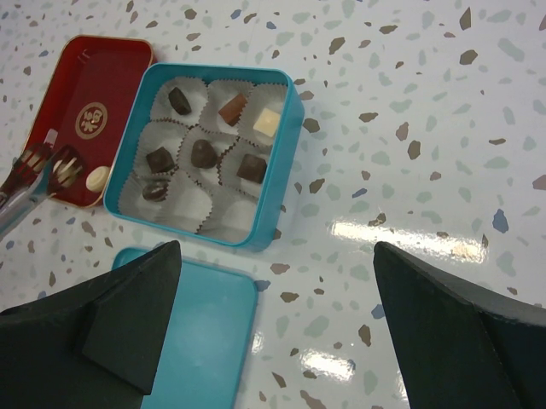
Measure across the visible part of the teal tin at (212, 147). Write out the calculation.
Physical size ≈ 19.6 cm
Edges: (125, 126), (290, 167)
Apparent size = √((290 - 125)² + (167 - 126)²) = 170 px
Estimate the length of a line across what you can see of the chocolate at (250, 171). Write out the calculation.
Physical size ≈ 2.7 cm
Edges: (248, 180), (256, 157)
Apparent size = √((256 - 248)² + (180 - 157)²) = 24 px
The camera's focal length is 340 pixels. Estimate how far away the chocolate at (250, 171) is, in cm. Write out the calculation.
Distance = focal length × physical size / apparent size = 340 × 2.7 / 24 = 38.3 cm
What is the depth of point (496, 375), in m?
0.066
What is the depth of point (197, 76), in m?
0.397
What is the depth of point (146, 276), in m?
0.111
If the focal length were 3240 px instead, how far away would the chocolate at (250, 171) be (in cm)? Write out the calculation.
Distance = focal length × physical size / apparent size = 3240 × 2.7 / 24 = 364.5 cm
